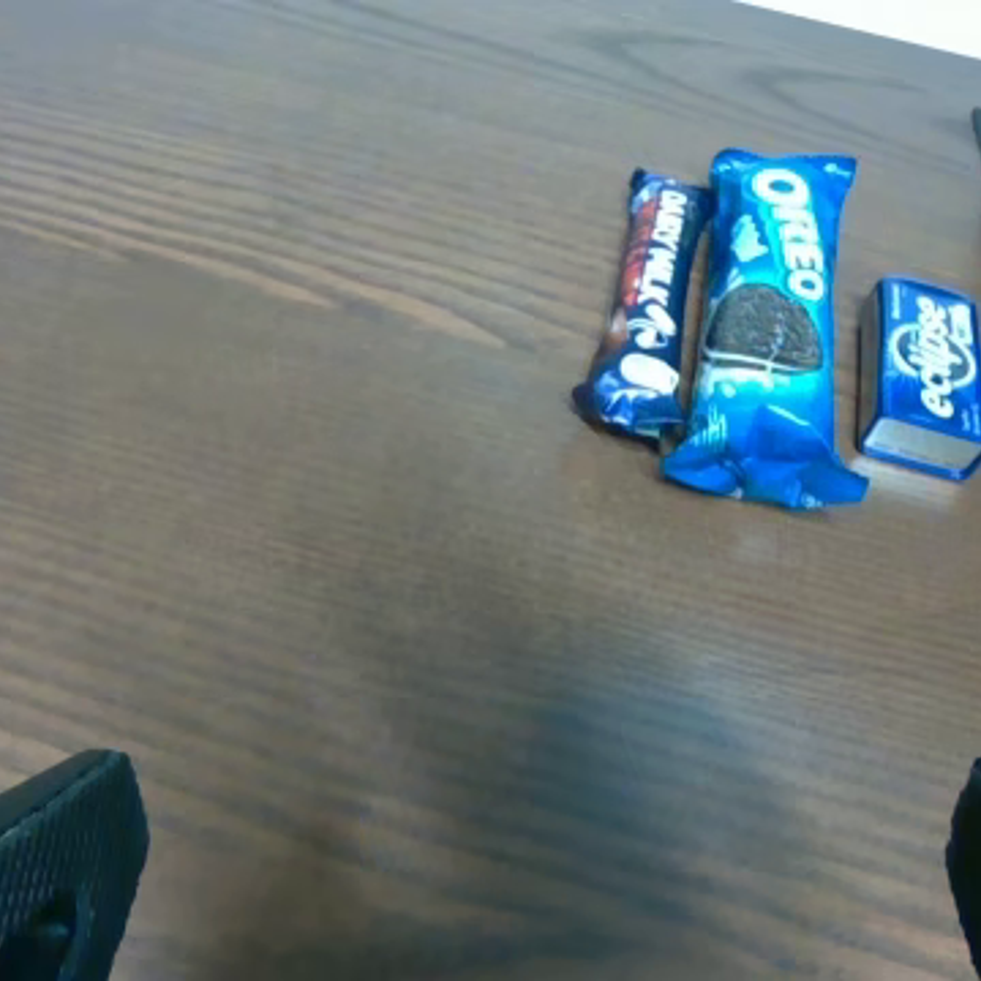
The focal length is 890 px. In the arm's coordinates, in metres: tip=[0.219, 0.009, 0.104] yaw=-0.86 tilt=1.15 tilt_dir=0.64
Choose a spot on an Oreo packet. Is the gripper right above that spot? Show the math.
Oreo packet: at (756, 453)
Spot straight below the gripper: below the image
Offset right in the image ≈ 0.078 m
Offset up in the image ≈ 0.140 m
Image right, in the arm's axes = (cos(yaw), sin(yaw)) = (cos(-0.86), sin(-0.86)) = (0.652, -0.758)
Image up, in the arm's axes = (-sin(yaw), cos(yaw)) = (0.758, 0.652)
Move = offset right · image right + offset up · image up = 0.078 · (0.652, -0.758) + 0.140 · (0.758, 0.652) = (0.157, 0.032) m
Goal = tip + move = (0.219, 0.009) + (0.157, 0.032) = (0.376, 0.041) m
Length of the move = √(0.157² + 0.032²) = 0.160 m
Lined up (within 0.02 m)? 0.160 ≥ 0.02, so no
